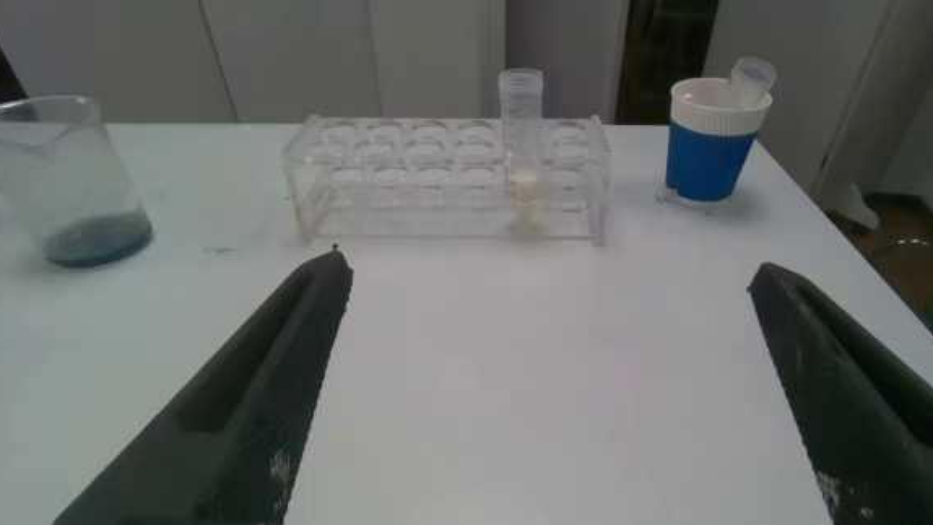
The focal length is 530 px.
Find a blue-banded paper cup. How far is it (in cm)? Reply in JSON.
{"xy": [714, 127], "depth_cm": 40.6}
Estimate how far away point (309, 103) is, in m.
1.368
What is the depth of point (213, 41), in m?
1.286
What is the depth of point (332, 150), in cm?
39.9
